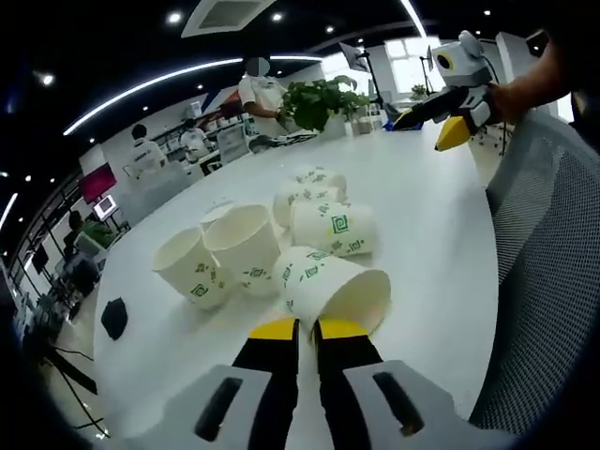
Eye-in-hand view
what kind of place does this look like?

it looks like an open office with people working in the background.

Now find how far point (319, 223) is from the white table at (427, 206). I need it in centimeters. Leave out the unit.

18

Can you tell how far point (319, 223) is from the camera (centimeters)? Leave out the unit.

19

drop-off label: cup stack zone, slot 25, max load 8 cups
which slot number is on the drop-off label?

slot 25

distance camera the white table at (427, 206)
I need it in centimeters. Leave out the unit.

25

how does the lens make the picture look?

wide and curved, with dark corners

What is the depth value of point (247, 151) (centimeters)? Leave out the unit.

239

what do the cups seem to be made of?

paper

